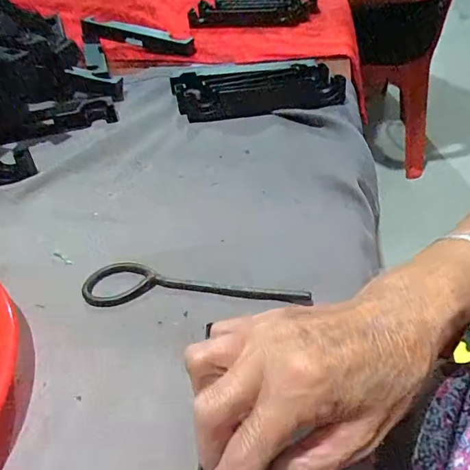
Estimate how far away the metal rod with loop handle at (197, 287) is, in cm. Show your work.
Edges: (81, 295), (310, 292)
Real span ≈ 18.0 cm
Span in the image = √((310 - 81)² + (295 - 292)²) = 229 px
Focal length ≈ 440 px
Distance = focal length · real span / span in the image = 440 · 18.0 / 229 = 34.6 cm
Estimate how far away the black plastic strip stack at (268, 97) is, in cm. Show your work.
Edges: (176, 98), (346, 85)
Real span ≈ 21.4 cm
Span in the image = √((346 - 176)² + (98 - 85)²) = 170 px
Distance = focal length · real span / span in the image = 440 · 21.4 / 170 = 55.4 cm
